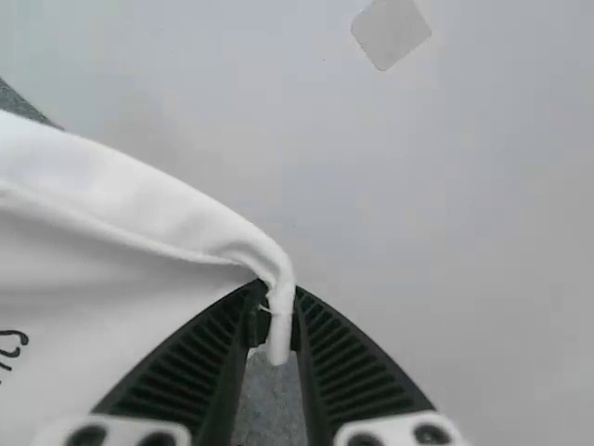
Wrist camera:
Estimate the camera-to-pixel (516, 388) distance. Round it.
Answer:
18 inches, roughly.
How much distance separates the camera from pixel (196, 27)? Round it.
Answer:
Estimated at 18 inches.
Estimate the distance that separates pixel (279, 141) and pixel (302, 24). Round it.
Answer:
approx 5 inches
